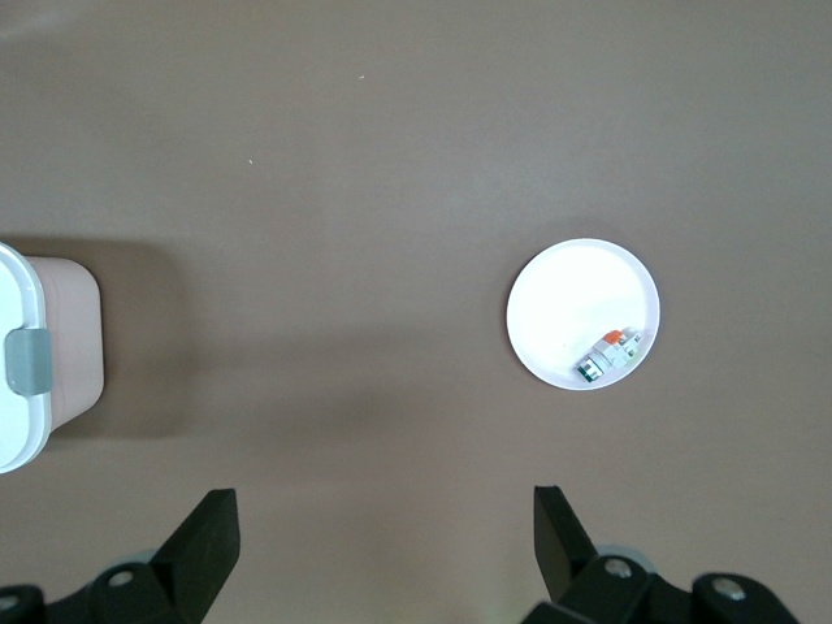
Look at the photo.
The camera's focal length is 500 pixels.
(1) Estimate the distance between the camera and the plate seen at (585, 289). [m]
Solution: About 0.62 m
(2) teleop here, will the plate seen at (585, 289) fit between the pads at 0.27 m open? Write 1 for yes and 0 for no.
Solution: 1
